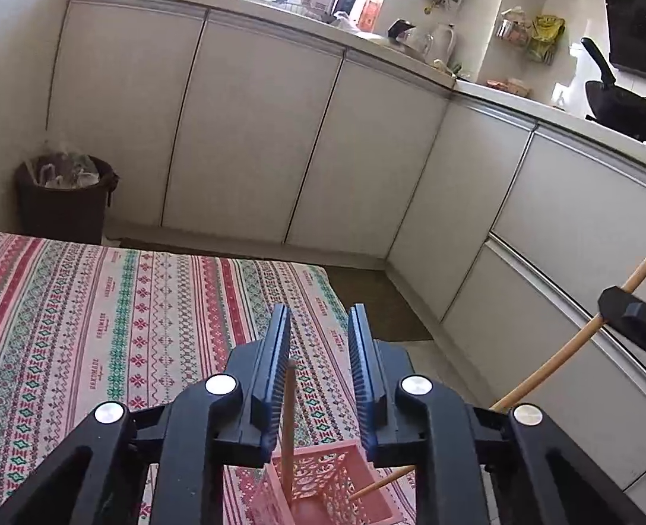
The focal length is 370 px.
<question>Which sits closer to the camera, the striped tablecloth located at (54,342) or the spot at (308,150), in this frame? Tell me briefly.</question>
<answer>Should be the striped tablecloth located at (54,342).</answer>
<question>The dark bin located at (63,194) — depth? Tell me briefly.</question>
<answer>It's 64 centimeters away.</answer>
<question>How much is the distance from the striped tablecloth located at (54,342) to the dark bin located at (63,194)? Tell me briefly.</question>
<answer>Around 48 centimeters.</answer>
<question>Okay, how far behind the pink lattice basket located at (339,521) does the spot at (181,78) sit? Tell me briefly.</question>
<answer>About 55 centimeters further away.</answer>
<question>Seen from the camera, which is farther off, the spot at (512,202) or the spot at (477,27)? Tell me briefly.</question>
<answer>Farther: the spot at (477,27)</answer>
<question>What is the distance between the camera and the spot at (605,355)? Tell me briefly.</question>
<answer>Somewhere near 57 centimeters.</answer>
